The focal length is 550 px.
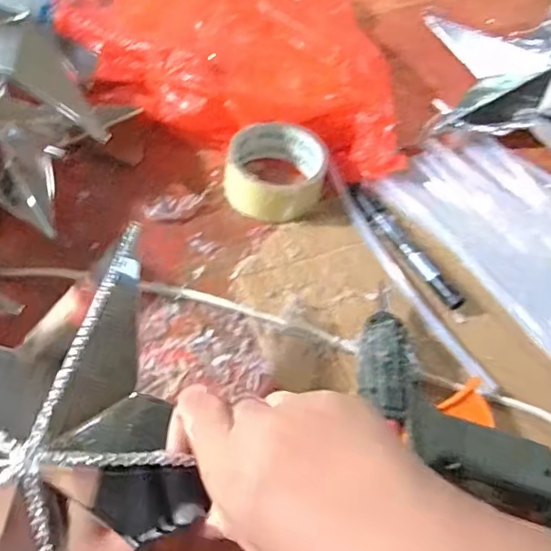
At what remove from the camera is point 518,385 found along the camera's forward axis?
1.375 ft

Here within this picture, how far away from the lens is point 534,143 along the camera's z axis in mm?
562

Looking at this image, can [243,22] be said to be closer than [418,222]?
No

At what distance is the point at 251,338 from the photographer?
41.0 cm

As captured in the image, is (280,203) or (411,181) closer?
(280,203)

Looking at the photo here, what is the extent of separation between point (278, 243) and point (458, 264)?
0.144 meters

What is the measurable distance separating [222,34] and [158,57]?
0.082 metres

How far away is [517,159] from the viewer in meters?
0.554

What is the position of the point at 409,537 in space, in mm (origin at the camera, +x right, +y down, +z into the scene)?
(44, 88, 208)

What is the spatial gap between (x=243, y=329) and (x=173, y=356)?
0.055 metres

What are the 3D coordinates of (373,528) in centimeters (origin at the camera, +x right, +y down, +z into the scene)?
(3.2, 8.7, 21.1)

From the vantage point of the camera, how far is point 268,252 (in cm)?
45.3

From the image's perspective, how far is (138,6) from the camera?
57.6 cm

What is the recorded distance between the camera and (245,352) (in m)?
0.403

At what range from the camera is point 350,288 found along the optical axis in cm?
44.2

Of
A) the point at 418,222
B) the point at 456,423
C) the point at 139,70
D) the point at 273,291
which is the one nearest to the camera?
the point at 456,423

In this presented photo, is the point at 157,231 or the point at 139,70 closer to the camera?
the point at 157,231

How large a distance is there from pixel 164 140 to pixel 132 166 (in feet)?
0.137

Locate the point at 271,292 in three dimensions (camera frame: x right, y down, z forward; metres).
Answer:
(-0.005, 0.012, 0.426)

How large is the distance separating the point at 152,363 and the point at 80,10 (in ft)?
1.361

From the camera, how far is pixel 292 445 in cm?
22.5

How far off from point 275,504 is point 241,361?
184 millimetres

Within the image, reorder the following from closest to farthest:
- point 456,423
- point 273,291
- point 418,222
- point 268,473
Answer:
point 268,473, point 456,423, point 273,291, point 418,222
